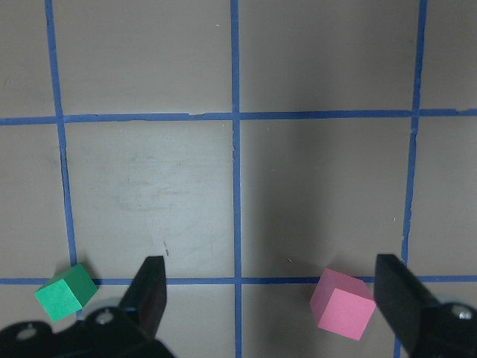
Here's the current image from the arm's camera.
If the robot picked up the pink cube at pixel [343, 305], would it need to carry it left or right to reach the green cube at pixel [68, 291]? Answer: left
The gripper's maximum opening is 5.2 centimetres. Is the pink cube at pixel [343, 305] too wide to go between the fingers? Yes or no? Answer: yes
